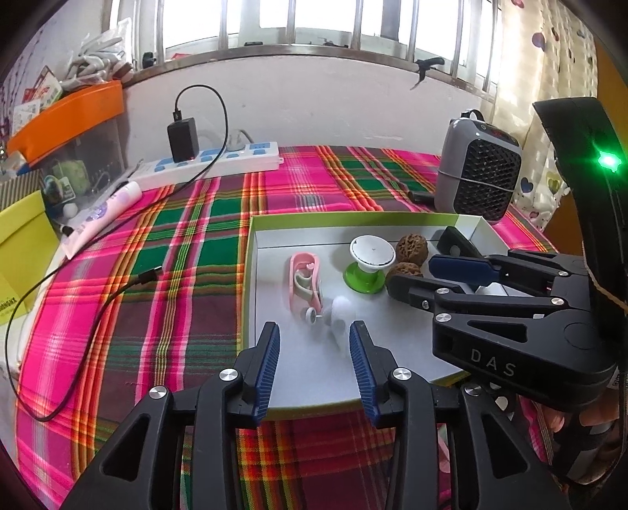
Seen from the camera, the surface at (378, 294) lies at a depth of 18.1 cm.
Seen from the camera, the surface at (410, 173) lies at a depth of 37.1 cm.
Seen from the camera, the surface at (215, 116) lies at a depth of 40.5 cm.
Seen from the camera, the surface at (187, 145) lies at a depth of 29.9 cm.
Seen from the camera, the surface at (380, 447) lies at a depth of 10.4 cm.
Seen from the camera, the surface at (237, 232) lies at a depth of 22.8 cm.
